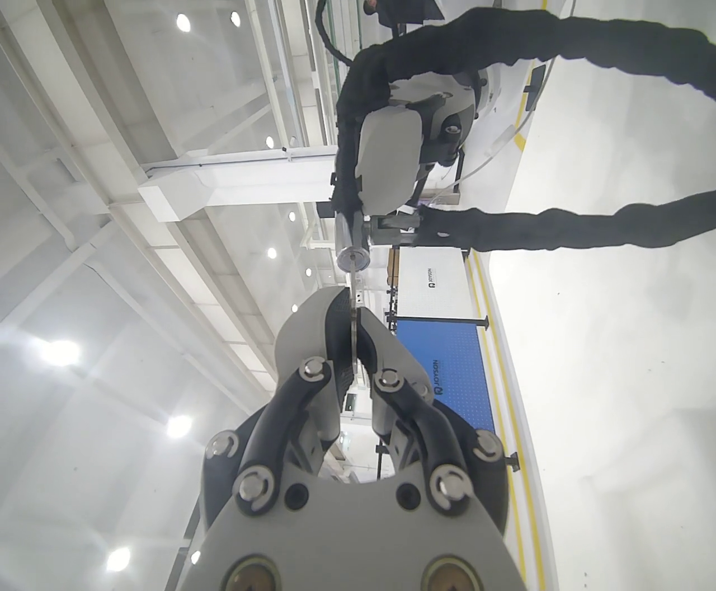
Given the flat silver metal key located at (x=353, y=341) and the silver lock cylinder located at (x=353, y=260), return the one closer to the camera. The flat silver metal key is the nearer one.
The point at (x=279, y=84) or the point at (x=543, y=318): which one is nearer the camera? Closer: the point at (x=543, y=318)
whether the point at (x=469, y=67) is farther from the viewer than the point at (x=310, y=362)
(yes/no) yes
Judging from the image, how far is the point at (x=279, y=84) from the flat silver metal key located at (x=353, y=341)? About 5.959 m apart.
